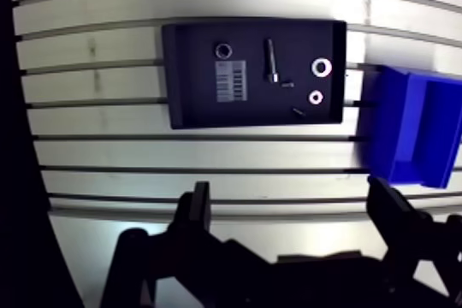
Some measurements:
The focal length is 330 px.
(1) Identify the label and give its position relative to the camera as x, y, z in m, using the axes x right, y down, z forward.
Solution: (-0.003, -0.096, 0.385)
